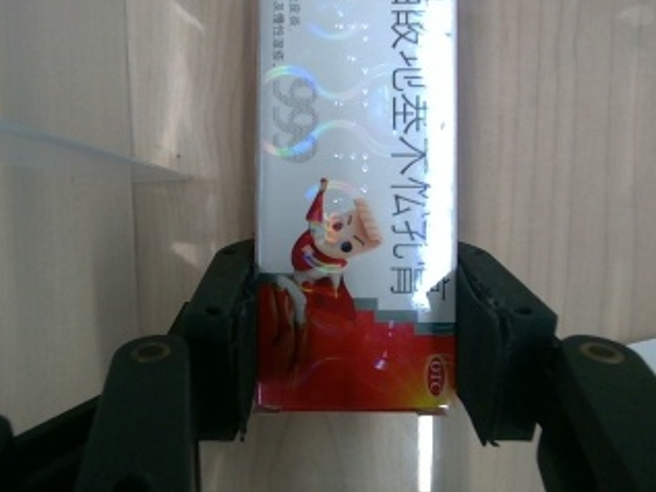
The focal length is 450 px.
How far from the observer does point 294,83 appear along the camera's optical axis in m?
0.089

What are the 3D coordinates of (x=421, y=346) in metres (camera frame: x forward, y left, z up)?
(0.089, -0.018, -0.020)

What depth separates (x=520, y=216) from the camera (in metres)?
0.127

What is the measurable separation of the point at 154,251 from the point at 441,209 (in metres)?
0.081

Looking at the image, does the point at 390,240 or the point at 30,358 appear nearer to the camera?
the point at 390,240

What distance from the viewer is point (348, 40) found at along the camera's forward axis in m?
0.088

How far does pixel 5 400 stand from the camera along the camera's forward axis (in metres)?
0.129

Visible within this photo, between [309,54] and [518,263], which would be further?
[518,263]

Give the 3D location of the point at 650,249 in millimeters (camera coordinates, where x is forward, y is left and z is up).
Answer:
(128, -90, -1)

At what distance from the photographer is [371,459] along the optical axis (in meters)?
0.133

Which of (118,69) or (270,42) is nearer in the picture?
(270,42)

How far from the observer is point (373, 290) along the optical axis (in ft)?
0.292

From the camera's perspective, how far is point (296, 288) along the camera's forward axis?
89 mm

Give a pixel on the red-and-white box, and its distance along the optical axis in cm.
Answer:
(359, 205), 8.9 cm

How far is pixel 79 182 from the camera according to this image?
12.3 centimetres

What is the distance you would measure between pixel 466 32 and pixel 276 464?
0.134 metres

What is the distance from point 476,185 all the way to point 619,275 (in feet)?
0.157

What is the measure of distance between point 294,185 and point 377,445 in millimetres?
85
